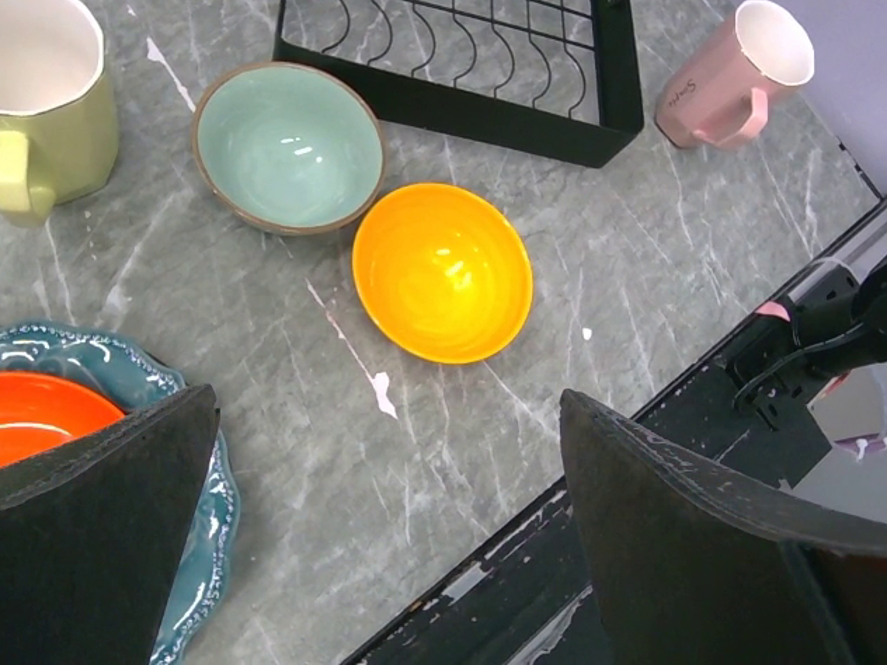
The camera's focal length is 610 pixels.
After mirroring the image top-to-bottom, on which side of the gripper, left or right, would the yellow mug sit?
Left.

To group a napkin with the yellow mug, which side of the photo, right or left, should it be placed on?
Left.

